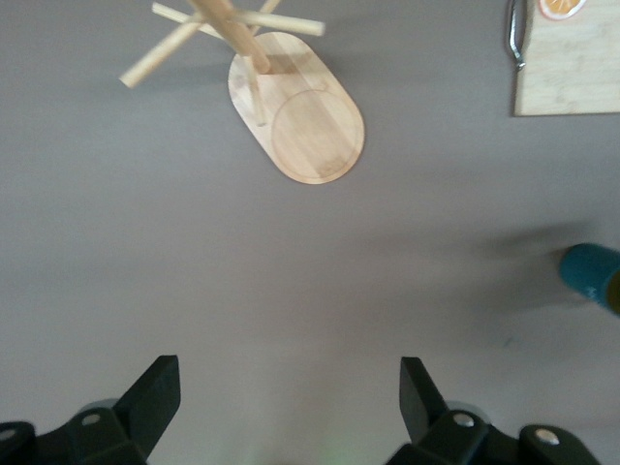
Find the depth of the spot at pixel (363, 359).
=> 618 millimetres or so.
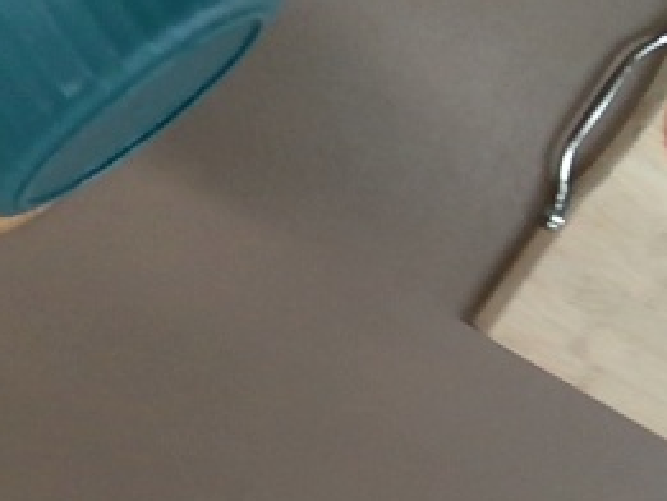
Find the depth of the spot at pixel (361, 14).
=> 454 millimetres or so.
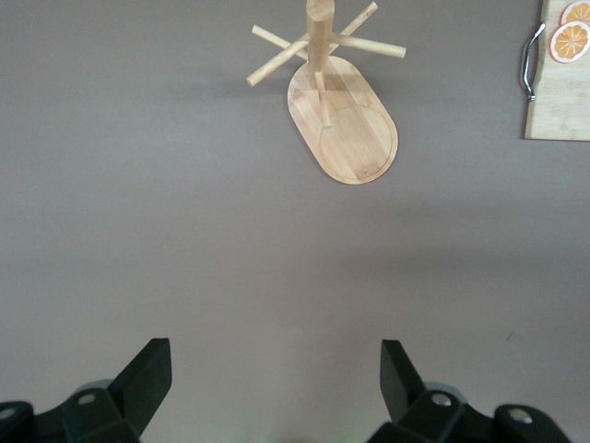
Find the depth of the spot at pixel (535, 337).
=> 645 millimetres or so.
